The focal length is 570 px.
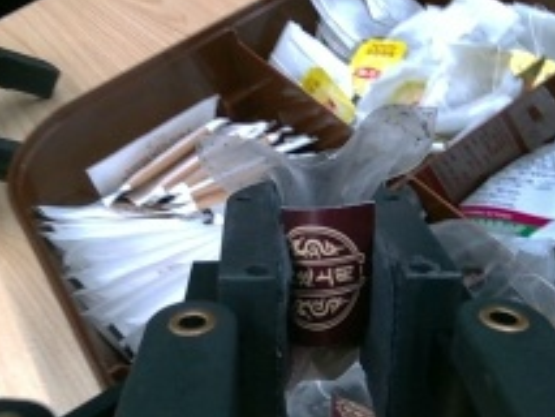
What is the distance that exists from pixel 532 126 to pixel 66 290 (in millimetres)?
201

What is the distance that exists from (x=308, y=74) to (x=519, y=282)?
139 millimetres

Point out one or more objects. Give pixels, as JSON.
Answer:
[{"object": "clear maroon-labelled tea-bag sachet", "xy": [329, 272]}]

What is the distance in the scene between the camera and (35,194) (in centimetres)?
23.7

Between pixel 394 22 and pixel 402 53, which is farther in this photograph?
pixel 394 22

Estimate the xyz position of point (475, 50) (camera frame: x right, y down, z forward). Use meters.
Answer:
(0.085, -0.068, 0.242)

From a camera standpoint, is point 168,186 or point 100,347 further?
point 168,186

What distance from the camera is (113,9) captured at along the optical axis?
0.41 meters

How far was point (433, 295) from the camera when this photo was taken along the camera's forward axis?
3.07 inches

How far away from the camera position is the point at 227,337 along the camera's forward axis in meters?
0.07

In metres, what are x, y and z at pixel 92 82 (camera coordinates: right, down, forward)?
(-0.120, -0.082, 0.361)

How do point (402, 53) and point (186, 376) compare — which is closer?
point (186, 376)

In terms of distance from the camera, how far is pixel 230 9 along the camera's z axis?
38.8 centimetres

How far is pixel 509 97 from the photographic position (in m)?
0.23

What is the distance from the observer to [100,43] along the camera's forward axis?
15.23 inches

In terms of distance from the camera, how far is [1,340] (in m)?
0.25

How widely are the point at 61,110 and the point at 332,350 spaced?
0.20 metres

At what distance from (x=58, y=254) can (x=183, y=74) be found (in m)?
0.11
